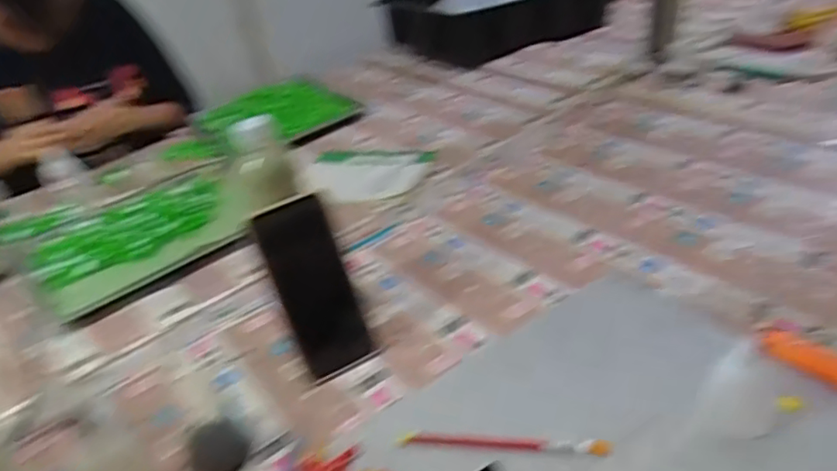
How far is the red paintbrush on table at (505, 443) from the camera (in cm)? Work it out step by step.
Edges: (399, 439), (612, 447)
Actual size across the line of sight ≈ 16.1 cm
Size in the image = √((612 - 399)² + (447 - 439)²) = 213 px
Focal length ≈ 590 px
Depth = focal length · actual size / size in the image = 590 · 16.1 / 213 = 44.6 cm
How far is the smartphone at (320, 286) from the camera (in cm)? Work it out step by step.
Edges: (281, 204), (347, 369)
Actual size across the line of sight ≈ 15.7 cm
Size in the image = √((347 - 281)² + (369 - 204)²) = 178 px
Depth = focal length · actual size / size in the image = 590 · 15.7 / 178 = 52.0 cm
